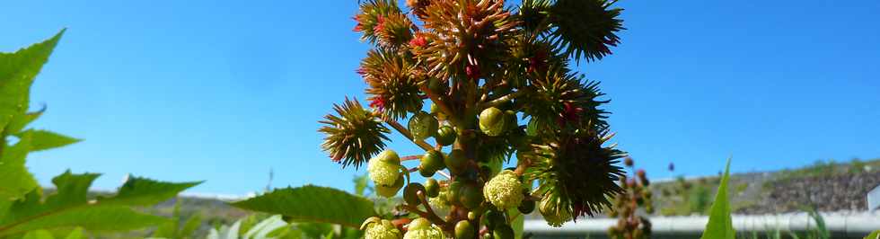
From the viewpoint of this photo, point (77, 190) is 23.7 cm away.
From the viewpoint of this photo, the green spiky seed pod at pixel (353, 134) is 26.4 cm away.
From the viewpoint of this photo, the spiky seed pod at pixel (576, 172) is 24.1 cm away.
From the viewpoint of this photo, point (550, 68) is 25.1 cm away.
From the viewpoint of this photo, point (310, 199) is 25.9 cm away.
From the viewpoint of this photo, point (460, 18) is 24.3 cm away.
